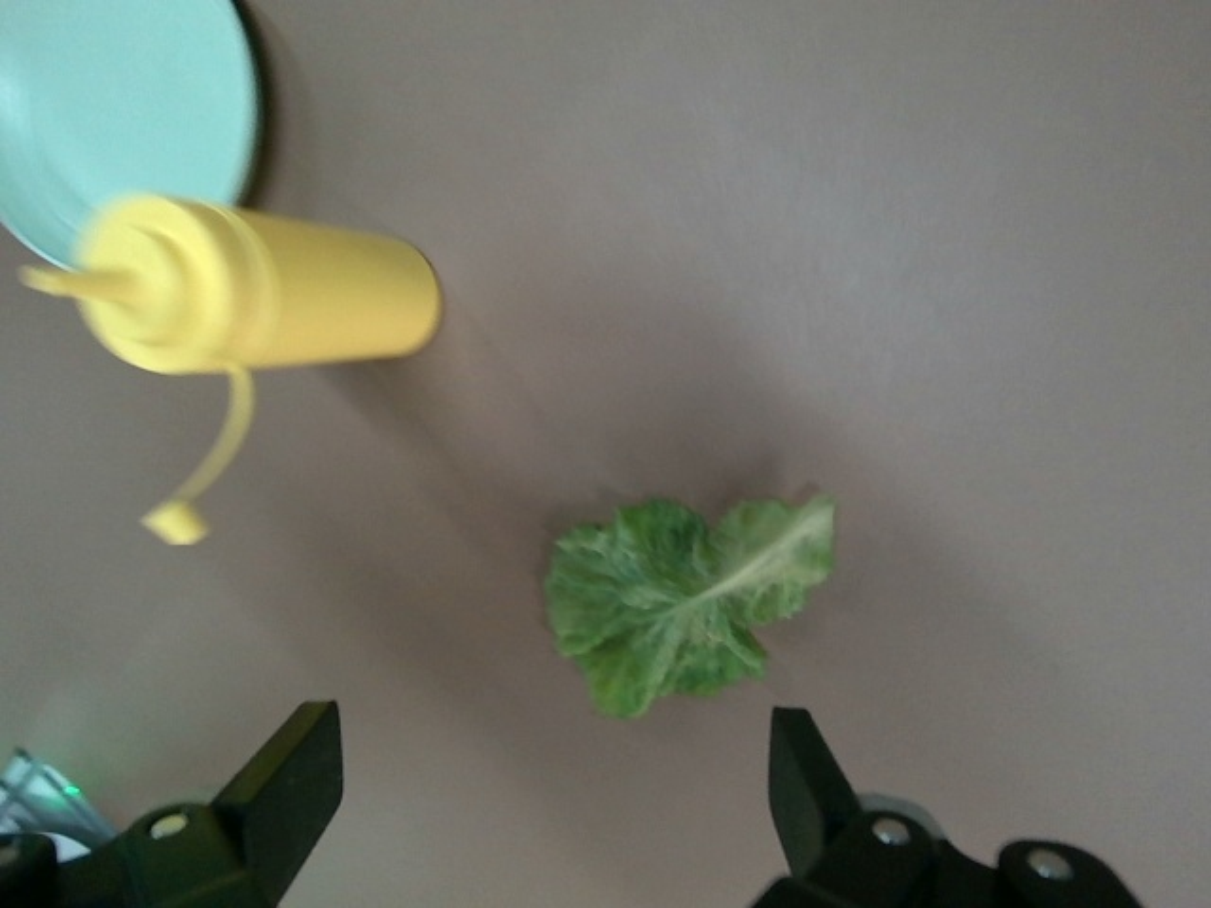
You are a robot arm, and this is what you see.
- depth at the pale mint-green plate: 418 millimetres
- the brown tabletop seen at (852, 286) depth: 353 millimetres
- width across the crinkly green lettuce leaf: 106 millimetres
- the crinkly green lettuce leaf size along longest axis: 158 millimetres
